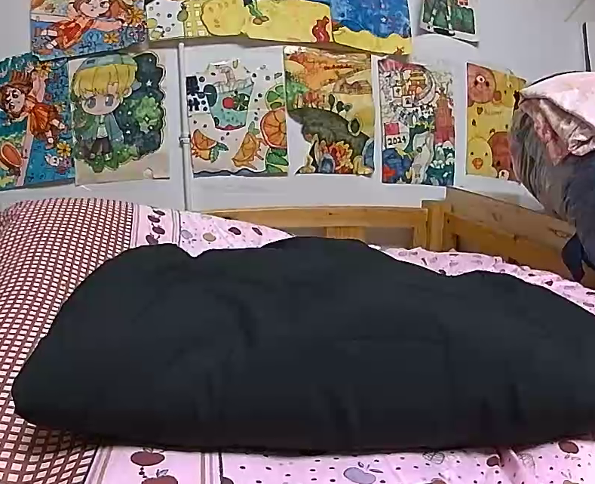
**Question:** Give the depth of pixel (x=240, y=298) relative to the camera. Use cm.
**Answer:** Maybe 29.9 centimeters.

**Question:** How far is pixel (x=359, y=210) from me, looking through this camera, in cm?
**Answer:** Around 124.2 centimeters.

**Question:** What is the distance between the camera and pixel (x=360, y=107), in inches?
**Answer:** Maybe 49.3 inches.

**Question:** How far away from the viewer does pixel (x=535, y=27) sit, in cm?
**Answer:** Its depth is about 135.6 centimeters.

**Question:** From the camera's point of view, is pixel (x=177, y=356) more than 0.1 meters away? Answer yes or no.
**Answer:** yes

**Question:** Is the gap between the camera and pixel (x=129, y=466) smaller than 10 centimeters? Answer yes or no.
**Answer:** no

